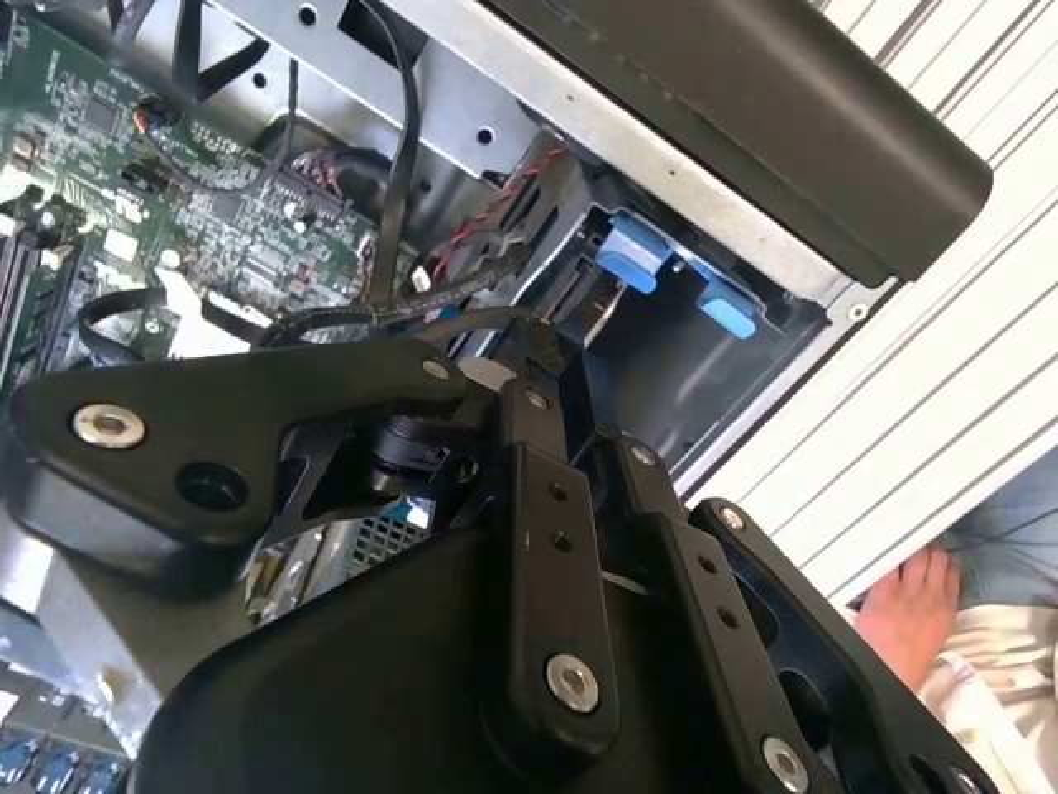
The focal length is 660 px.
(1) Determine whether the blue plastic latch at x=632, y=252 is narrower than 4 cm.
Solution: yes
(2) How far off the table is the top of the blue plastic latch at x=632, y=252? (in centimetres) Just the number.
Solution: 16.1
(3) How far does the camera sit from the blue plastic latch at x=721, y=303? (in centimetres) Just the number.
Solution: 17.0
